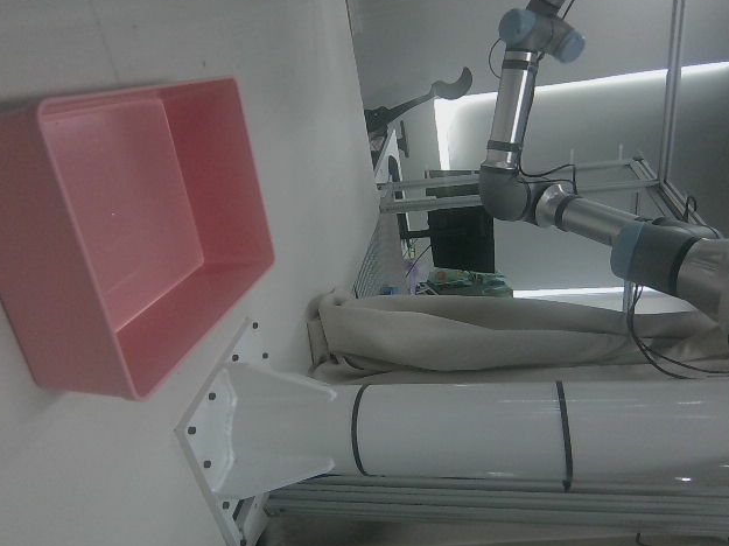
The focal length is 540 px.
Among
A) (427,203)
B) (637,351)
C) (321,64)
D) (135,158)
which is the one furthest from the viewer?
(427,203)

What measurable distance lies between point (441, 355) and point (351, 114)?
845 mm

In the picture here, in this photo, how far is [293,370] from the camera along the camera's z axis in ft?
3.39

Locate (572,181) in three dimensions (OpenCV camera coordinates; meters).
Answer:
(0.525, -0.232, 1.358)

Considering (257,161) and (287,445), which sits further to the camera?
(257,161)

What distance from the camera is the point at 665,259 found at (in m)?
0.95

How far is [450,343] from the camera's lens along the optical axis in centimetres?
106.8

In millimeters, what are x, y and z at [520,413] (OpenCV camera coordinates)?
(193, 174, 665)

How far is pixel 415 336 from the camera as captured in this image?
107.7 centimetres

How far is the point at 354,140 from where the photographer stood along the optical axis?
1.61 metres

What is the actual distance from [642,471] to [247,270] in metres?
0.54

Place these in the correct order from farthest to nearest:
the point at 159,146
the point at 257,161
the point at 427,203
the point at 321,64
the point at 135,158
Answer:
the point at 427,203 → the point at 321,64 → the point at 257,161 → the point at 159,146 → the point at 135,158

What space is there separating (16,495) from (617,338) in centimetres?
101.1

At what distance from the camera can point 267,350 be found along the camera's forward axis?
36.45 inches

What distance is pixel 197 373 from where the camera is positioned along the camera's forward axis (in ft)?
2.33

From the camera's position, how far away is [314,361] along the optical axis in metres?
1.14

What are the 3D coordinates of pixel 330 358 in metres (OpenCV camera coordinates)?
(-0.072, 0.183, 1.148)

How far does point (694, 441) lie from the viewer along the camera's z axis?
61.2 centimetres

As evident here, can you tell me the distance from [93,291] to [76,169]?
18.4cm

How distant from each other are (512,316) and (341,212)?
0.55m

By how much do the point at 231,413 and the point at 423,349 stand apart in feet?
1.45

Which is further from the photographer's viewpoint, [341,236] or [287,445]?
[341,236]

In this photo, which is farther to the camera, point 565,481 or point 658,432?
point 565,481
